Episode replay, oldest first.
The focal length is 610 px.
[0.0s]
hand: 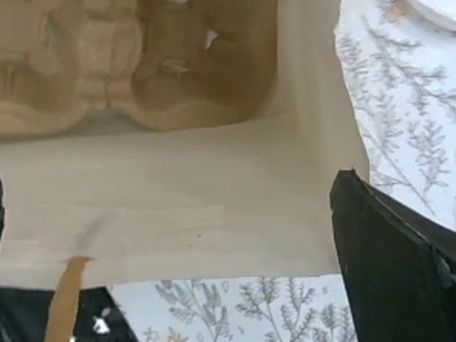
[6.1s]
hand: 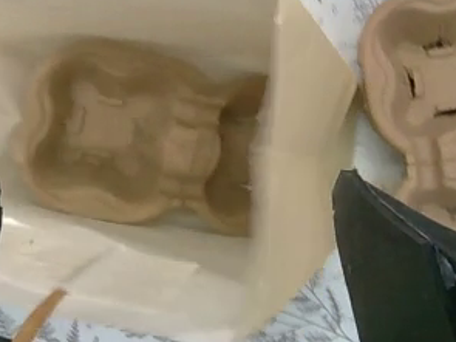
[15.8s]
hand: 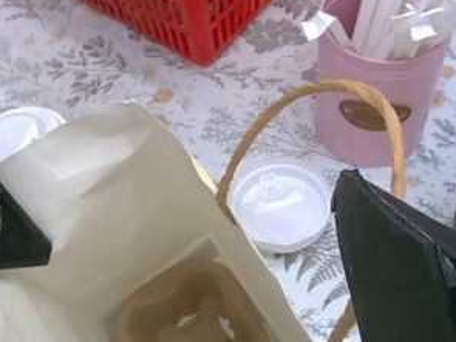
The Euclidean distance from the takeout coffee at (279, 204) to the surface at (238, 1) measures 22.0cm.
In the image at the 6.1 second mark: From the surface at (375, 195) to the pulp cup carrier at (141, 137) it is 27.3cm.
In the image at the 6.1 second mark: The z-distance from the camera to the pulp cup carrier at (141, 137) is 38.9cm.
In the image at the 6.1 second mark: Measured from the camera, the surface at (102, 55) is 35.4cm away.
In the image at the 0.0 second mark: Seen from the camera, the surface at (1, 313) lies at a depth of 41.6cm.
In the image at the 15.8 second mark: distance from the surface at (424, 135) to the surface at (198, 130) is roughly 22.2cm
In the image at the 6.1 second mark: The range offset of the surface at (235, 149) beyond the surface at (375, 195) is 27.5cm.
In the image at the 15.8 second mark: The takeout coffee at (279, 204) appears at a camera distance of 57.0cm.
